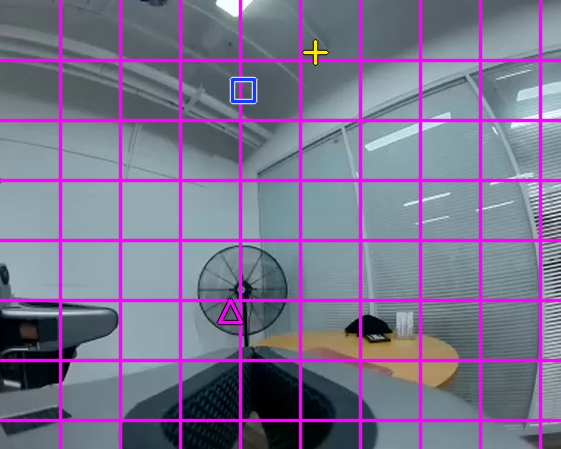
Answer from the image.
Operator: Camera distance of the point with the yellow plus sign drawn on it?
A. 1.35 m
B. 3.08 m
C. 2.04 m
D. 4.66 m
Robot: C.
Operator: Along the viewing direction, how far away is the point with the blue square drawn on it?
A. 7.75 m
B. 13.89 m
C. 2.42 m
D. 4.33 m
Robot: C.
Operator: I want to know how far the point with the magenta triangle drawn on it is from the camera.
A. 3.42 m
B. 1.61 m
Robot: B.
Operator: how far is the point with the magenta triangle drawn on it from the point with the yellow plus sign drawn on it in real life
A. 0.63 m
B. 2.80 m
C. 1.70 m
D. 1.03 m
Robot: B.
